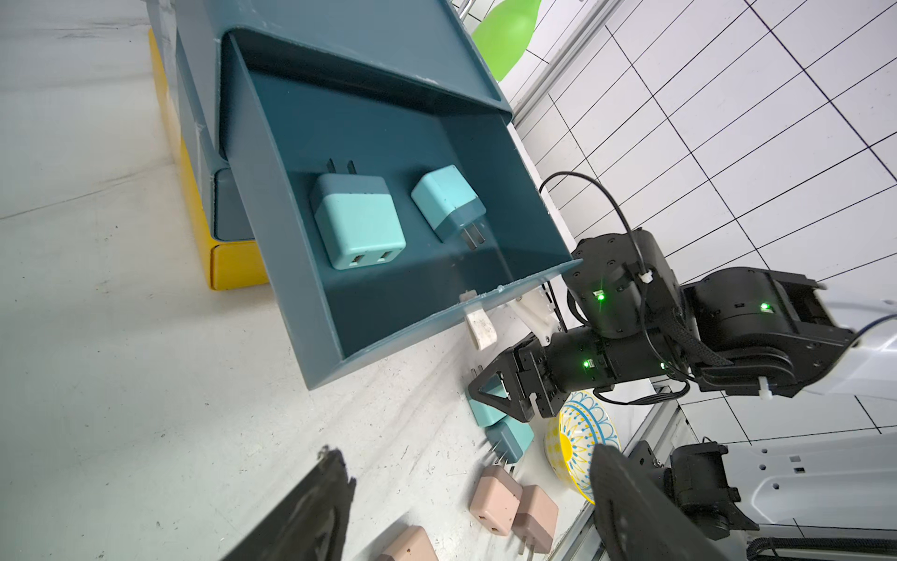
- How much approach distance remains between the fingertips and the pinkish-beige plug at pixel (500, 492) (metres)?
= 0.134
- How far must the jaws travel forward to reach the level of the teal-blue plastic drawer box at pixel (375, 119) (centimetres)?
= 19.5
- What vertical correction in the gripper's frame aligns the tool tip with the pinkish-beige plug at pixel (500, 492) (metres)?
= 0.238 down
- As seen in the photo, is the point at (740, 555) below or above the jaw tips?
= below
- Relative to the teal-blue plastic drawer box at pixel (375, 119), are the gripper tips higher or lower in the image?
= lower
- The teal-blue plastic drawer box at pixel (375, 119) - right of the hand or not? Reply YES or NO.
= NO
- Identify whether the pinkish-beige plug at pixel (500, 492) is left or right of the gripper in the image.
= right
